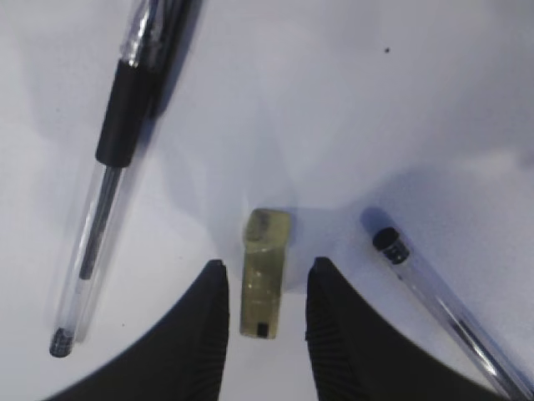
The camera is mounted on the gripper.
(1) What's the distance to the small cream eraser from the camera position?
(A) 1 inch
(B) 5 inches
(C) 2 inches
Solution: B
